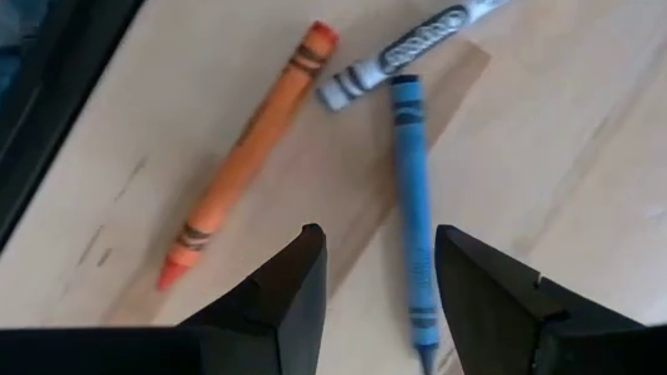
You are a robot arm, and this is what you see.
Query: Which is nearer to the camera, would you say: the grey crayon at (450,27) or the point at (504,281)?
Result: The point at (504,281).
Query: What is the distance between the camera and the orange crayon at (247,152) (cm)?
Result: Around 11.7 centimetres.
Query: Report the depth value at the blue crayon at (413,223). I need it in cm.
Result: Around 11.9 centimetres.
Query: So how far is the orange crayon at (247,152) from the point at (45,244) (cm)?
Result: Around 7.1 centimetres.
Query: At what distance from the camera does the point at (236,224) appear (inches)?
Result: Around 5.0 inches.
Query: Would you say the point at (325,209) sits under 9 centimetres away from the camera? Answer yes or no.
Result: No.
